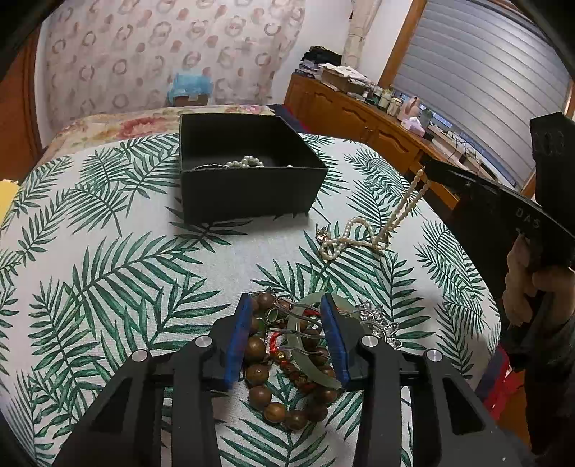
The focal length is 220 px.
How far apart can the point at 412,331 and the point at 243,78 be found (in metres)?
2.19

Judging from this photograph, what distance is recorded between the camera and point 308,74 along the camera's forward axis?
164.8 centimetres

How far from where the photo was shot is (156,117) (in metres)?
0.88

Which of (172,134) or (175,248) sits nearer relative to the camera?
(175,248)

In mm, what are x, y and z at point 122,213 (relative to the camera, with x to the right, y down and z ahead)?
(-157, -30, 166)

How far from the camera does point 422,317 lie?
0.19 m

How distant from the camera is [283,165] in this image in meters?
0.26

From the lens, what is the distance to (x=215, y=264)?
166mm

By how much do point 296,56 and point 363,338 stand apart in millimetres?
2429

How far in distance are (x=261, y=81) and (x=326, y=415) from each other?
2.28 meters

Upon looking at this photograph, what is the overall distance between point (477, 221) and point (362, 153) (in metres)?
0.55

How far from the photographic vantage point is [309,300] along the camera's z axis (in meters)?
0.14

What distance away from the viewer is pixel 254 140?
26.3 cm

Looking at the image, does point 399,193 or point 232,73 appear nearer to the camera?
point 399,193

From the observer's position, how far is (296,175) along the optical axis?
18.3cm

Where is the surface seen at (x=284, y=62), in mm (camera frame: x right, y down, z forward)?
(-24, -1776, 1612)

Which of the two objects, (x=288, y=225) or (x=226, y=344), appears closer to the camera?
(x=226, y=344)
